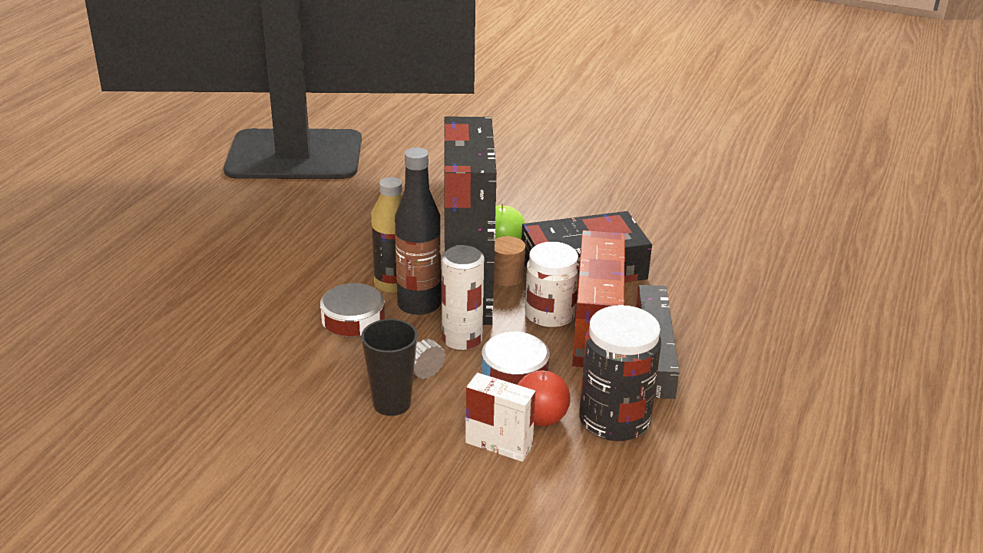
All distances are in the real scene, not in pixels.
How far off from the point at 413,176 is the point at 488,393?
0.323 m

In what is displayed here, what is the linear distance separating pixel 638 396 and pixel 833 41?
1.407 meters

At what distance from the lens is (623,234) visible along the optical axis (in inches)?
59.19

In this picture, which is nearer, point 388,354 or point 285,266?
point 388,354

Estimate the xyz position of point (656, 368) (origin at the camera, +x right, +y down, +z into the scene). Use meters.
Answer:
(0.190, 0.105, 1.270)

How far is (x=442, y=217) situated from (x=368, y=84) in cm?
27.2

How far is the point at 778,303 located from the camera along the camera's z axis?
1.551m

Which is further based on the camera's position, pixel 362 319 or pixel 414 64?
pixel 414 64

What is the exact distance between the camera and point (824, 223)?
173.7cm

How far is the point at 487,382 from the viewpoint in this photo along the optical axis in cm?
125.7

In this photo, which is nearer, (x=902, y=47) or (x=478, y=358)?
(x=478, y=358)

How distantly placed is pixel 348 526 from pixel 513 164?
0.854m

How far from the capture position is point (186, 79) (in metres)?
1.804

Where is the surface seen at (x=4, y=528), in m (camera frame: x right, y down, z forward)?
(-0.514, 0.266, 1.170)

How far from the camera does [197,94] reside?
2087mm

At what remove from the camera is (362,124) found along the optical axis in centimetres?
199.6

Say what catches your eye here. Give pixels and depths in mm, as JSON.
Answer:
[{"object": "monitor", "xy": [286, 64], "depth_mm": 1767}, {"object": "cup", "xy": [391, 364], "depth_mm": 1281}]

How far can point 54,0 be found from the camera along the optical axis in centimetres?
249.1
